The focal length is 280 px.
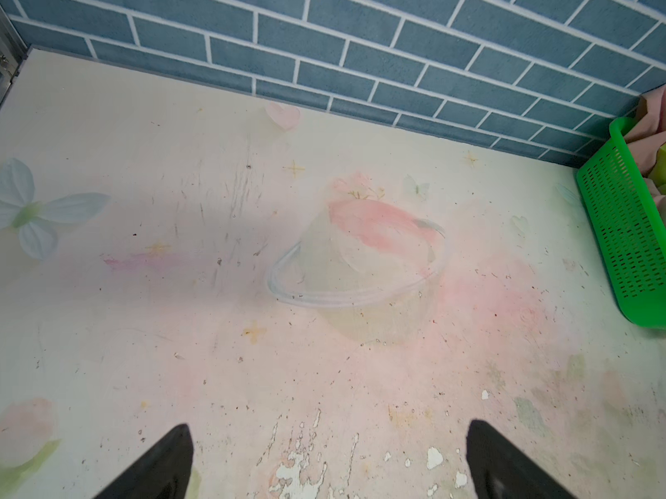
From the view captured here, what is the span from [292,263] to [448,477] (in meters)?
0.282

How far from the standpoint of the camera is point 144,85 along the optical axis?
394mm

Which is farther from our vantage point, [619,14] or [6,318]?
[619,14]

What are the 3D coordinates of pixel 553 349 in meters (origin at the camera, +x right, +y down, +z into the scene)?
(0.324, 0.138, 0.407)

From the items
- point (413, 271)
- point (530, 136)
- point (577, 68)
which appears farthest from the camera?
point (530, 136)

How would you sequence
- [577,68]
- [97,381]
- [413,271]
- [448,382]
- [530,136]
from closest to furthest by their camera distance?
1. [97,381]
2. [448,382]
3. [413,271]
4. [577,68]
5. [530,136]

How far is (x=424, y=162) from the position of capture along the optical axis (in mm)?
491

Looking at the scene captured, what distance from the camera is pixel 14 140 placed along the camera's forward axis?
31.4 cm

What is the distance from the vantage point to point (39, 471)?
20.4cm

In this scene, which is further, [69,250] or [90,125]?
[90,125]

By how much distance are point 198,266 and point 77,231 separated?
123 millimetres

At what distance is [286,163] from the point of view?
40.7 centimetres

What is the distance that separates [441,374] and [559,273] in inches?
12.09

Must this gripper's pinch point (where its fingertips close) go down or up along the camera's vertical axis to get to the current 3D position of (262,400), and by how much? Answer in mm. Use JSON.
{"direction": "down", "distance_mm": 84}

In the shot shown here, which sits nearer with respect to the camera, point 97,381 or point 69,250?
point 97,381

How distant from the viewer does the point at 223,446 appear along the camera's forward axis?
24.4 cm

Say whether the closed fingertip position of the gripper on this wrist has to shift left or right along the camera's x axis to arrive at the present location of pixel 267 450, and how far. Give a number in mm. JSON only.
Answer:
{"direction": "left", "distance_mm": 60}

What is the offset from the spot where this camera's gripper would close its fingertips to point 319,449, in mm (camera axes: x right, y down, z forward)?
(-11, 128, 176)

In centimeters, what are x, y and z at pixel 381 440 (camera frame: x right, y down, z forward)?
(5.1, 19.0, 28.6)

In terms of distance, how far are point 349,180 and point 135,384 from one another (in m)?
0.345

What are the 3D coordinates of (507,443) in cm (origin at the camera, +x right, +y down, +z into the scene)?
(4.9, 5.1, 7.6)

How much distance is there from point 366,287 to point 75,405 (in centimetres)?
30.2

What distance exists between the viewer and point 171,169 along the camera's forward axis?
0.353 metres

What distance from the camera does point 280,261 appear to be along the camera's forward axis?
1.110 ft

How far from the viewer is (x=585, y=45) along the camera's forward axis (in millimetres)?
429

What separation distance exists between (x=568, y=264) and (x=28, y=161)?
777mm

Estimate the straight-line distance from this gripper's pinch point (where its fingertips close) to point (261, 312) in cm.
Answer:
22.9
